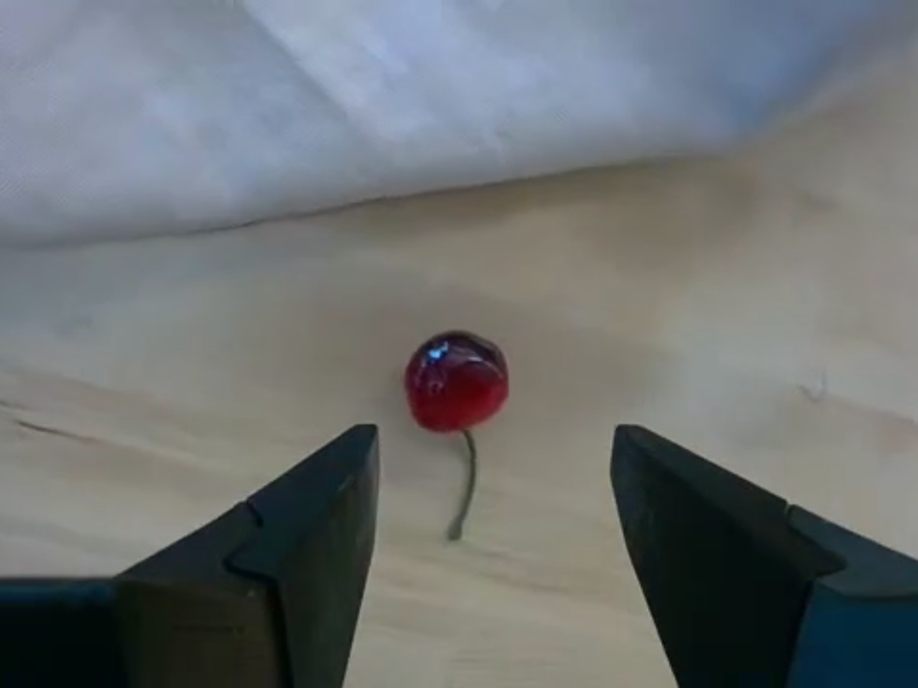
How far in front of the end effector tip, along its axis, is the beige cloth at (408,96) in cm? Round it. Return JSON.

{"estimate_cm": 4}

Along the gripper's forward direction, how far do the fingertips have left to the red cherry at (456,383) in cm? Round it. Return JSON.

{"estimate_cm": 3}

Would the gripper have to move left or right to meet the beige cloth at (408,96)? Return JSON.

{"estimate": "left"}

What's the sideways correction so the jaws line up with the red cherry at (456,383) in cm? Round it. Return JSON. Use signs: + is right.

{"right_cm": -1}

